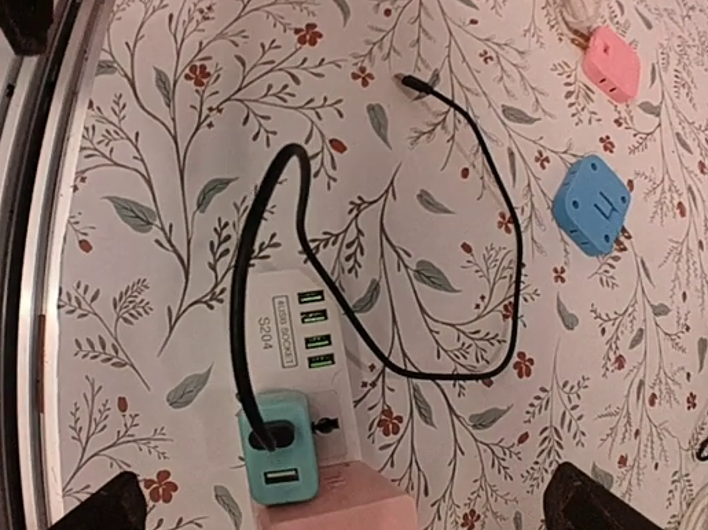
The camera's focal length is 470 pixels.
**Question:** Pulled directly away from the camera, would the teal USB plug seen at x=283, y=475 lead the way ahead of the pink cube socket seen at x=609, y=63?
(A) yes
(B) no
**Answer:** B

**Question:** Does the teal USB plug sit sideways between the blue cube adapter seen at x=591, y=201 and the image's right edge?
(A) yes
(B) no
**Answer:** B

**Question:** Horizontally in the camera view, the space between the teal USB plug and the blue cube adapter lies on which side of the blue cube adapter, left or right?
(A) left
(B) right
**Answer:** A

**Question:** First claim: the pink cube socket is not nearer the camera than the teal USB plug. Second claim: the teal USB plug is not nearer the camera than the pink cube socket. Which is accurate, the second claim or the first claim?
(A) the first claim
(B) the second claim
**Answer:** A

**Question:** Viewing this photo on a small screen that starts at the top and scrolls down, which of the blue cube adapter or the pink cube socket comes into view first?
(A) the pink cube socket
(B) the blue cube adapter
**Answer:** A

**Question:** If the pink cube socket swapped spots with whatever lies at the centre of the frame, would the pink cube socket head right or left?
(A) right
(B) left
**Answer:** B

